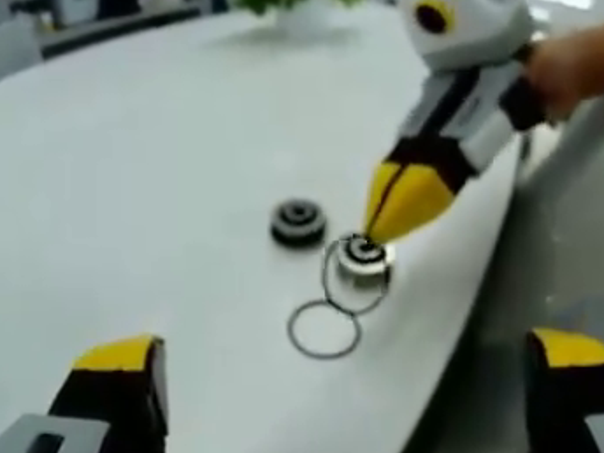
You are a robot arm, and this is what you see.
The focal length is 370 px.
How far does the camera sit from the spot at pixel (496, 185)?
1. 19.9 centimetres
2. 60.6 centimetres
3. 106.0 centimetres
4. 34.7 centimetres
4
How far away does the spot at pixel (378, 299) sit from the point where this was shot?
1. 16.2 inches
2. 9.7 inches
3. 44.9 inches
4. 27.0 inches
2
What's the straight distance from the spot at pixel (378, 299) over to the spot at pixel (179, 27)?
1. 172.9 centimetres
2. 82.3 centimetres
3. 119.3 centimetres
3
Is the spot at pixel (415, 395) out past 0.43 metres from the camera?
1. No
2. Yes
1
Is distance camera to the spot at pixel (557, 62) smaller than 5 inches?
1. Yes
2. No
2
